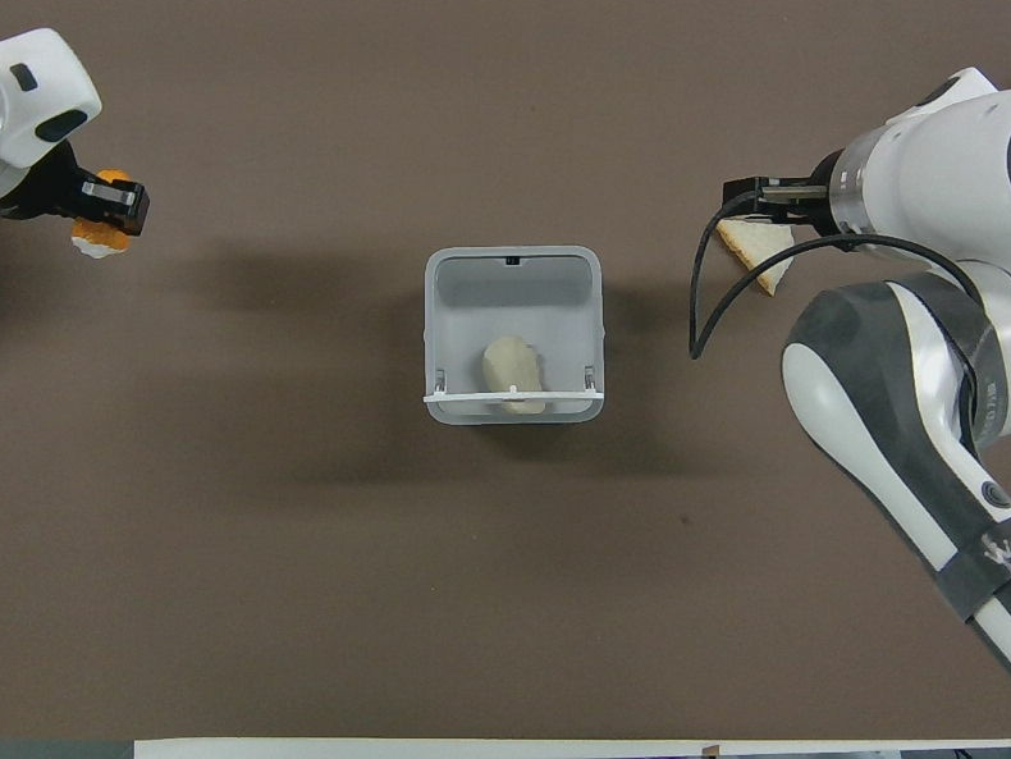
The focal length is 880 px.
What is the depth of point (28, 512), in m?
0.83
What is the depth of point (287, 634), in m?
0.82
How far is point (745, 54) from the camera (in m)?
0.88
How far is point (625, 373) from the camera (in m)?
0.85
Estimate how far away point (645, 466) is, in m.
0.84
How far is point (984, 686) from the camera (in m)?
0.81
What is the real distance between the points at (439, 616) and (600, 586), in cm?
15.4
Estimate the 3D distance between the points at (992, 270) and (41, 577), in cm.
83.0
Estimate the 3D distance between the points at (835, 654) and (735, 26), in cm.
61.6
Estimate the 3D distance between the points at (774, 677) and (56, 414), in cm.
72.4
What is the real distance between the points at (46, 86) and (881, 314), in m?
0.50
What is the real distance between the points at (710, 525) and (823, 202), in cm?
37.3
